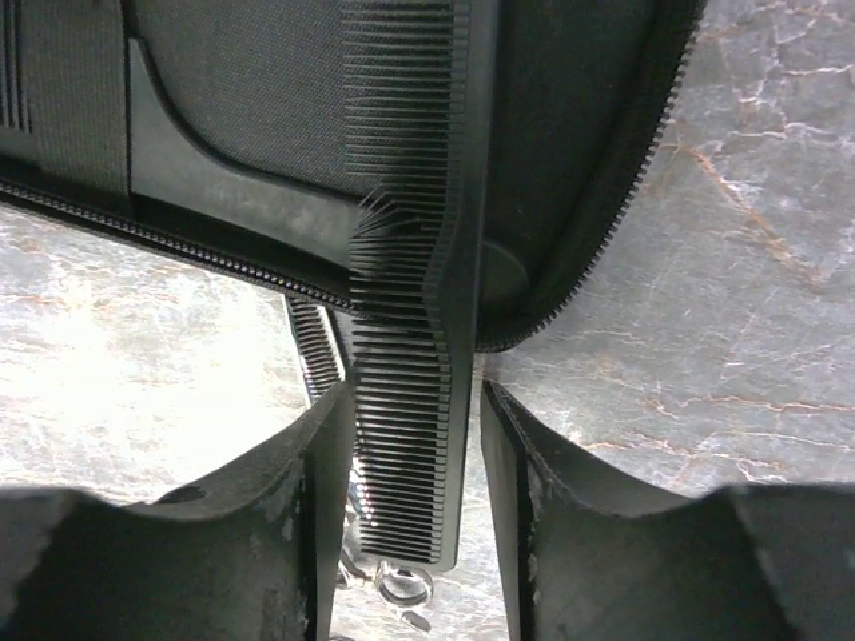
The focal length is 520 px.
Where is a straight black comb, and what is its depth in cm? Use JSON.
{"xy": [417, 56], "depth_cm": 9.3}
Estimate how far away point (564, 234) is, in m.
0.111
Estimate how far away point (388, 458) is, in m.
0.135
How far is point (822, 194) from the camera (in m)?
0.111
